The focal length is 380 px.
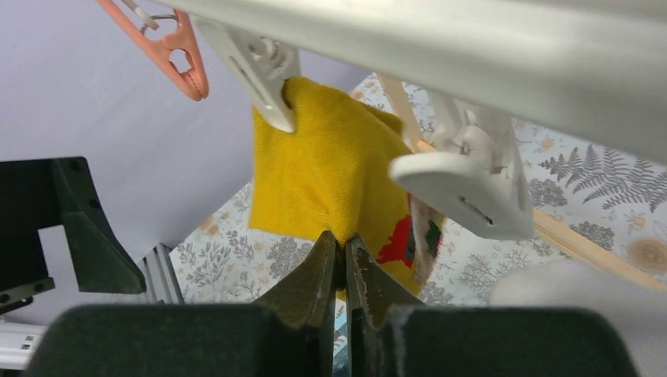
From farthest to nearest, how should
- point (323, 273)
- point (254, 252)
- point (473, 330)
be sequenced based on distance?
point (254, 252)
point (323, 273)
point (473, 330)

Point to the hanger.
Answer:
[537, 41]

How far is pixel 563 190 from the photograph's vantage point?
1.559 ft

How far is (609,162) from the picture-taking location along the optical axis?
0.468m

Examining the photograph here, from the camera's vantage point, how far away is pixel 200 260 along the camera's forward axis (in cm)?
72.5

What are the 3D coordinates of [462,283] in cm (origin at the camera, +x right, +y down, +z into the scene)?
(16.2, 12.0, 46.7)

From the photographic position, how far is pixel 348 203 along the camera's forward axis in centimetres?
13.5

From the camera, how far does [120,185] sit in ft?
2.371

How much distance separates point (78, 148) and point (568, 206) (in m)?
0.764

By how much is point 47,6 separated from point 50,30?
1.30 inches

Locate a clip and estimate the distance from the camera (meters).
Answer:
[265,71], 0.131 meters

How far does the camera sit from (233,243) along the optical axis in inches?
27.99

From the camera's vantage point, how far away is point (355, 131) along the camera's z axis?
13.7 centimetres

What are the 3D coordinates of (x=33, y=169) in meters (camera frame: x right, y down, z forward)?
(-0.210, -0.013, 0.267)

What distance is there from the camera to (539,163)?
513 mm

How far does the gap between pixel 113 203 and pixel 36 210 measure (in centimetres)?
51.4

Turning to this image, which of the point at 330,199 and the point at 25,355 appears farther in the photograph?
the point at 25,355

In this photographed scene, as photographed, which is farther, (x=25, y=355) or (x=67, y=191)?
(x=25, y=355)

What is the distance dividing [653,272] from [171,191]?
0.783m

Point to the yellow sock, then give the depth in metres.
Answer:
(319, 176), 0.138 metres
